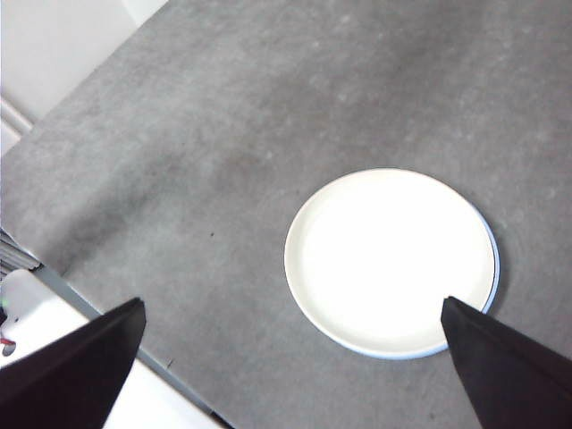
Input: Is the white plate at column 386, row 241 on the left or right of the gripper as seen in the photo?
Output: right
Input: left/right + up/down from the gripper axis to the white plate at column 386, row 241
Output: right 10.0 centimeters, down 11.4 centimeters
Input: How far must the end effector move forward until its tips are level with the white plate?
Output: about 29.0 centimeters
